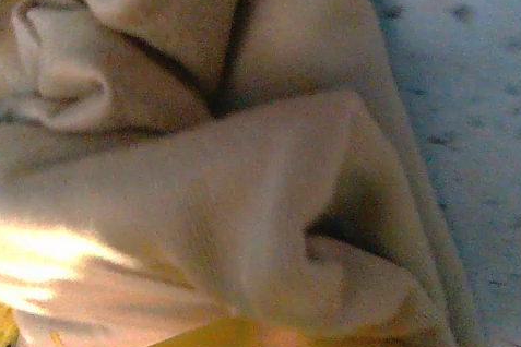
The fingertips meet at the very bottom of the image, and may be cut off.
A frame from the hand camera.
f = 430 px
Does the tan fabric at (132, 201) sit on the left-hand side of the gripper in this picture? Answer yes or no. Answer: Yes
